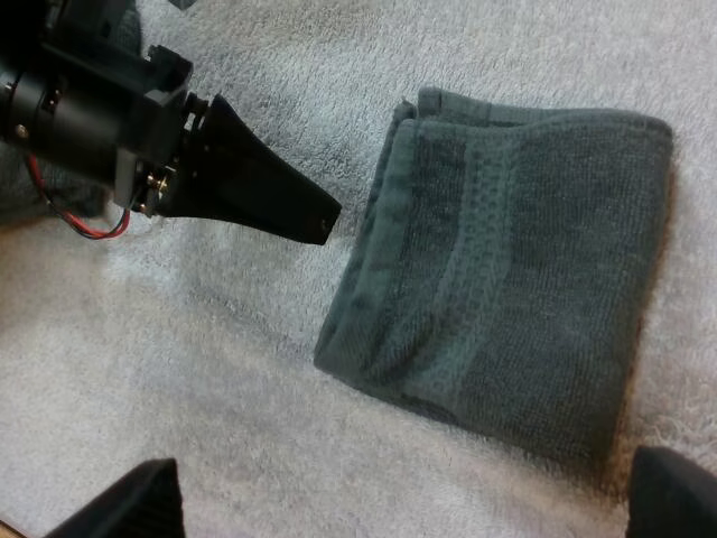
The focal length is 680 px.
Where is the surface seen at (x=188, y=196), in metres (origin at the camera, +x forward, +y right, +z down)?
(0.280, -0.073, -0.034)

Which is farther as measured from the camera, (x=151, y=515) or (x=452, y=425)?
(x=452, y=425)

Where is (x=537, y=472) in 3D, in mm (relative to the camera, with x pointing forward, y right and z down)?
(301, 75, 85)

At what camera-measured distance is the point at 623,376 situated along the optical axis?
281 mm

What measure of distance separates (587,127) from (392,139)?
9.9 cm

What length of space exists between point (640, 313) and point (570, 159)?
0.248 ft

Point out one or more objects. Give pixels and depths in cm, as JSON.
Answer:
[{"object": "towel", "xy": [515, 281], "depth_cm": 31.5}]

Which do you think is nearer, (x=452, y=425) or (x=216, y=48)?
(x=452, y=425)

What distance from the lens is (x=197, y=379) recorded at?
0.395 meters

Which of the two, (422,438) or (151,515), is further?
(422,438)

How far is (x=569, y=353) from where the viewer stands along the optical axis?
11.50 inches

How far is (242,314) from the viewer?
15.27 inches

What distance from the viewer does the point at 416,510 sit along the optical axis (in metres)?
0.323

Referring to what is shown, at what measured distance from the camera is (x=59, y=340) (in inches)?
17.73

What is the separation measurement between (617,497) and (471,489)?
63 millimetres

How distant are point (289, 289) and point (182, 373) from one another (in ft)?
0.281

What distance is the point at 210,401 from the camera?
0.388 m

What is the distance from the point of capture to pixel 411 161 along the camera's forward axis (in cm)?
34.5
